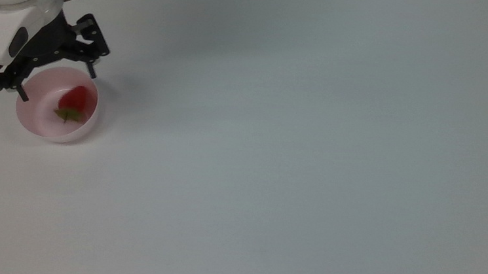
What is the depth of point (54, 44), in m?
0.67
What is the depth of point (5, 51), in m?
0.58
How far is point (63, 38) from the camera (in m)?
0.68
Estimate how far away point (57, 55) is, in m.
0.71
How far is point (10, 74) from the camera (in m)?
0.74
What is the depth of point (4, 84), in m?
0.73
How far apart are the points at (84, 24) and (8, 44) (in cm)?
14.6
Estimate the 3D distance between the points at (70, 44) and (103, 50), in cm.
5.0
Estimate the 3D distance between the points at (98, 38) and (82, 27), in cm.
2.4
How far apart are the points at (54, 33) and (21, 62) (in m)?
0.08
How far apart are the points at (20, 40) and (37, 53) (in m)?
0.07
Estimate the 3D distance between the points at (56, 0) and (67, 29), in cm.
7.1
